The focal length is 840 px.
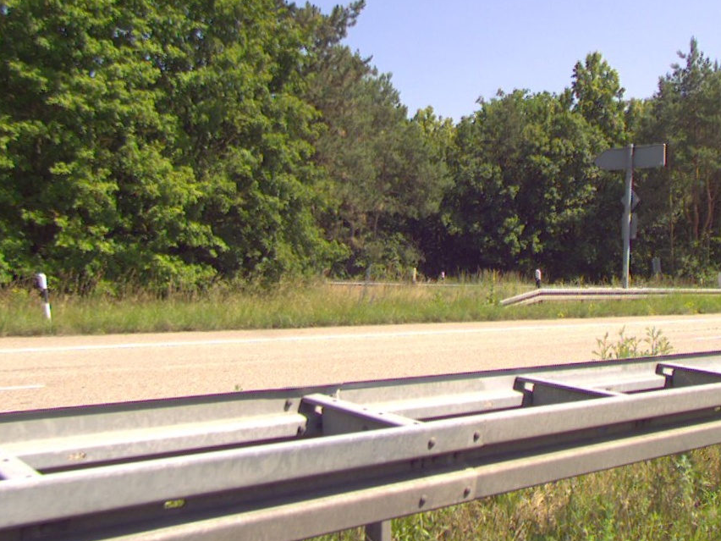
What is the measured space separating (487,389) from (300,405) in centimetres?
200

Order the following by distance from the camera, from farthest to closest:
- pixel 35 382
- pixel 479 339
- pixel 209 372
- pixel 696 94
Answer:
pixel 696 94 → pixel 479 339 → pixel 209 372 → pixel 35 382

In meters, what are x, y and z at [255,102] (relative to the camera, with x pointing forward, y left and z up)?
(22.84, 2.82, 4.39)

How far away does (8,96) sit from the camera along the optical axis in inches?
805

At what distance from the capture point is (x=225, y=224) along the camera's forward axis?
2173 centimetres

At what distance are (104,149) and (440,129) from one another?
43083 mm

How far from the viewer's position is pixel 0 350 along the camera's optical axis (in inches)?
440

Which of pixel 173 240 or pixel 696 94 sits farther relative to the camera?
pixel 696 94

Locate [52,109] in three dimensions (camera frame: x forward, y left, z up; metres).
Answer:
(22.35, 8.13, 4.08)

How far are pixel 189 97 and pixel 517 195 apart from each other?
39.2 m

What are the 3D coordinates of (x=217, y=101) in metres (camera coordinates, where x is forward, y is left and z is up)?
(20.54, 3.46, 3.96)

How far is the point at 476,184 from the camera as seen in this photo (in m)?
56.6

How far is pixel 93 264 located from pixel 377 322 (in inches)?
260

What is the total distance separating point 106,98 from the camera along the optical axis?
1940 cm

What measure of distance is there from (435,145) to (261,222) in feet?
117

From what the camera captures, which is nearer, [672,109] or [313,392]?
[313,392]

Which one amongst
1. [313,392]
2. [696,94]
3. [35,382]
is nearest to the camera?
[313,392]

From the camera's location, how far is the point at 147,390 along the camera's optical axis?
7448mm

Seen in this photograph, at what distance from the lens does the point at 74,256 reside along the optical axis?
63.7 feet

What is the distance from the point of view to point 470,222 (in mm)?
57567

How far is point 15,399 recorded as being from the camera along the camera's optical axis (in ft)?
22.6

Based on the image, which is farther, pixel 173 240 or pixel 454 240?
pixel 454 240

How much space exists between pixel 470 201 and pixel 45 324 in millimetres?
47036
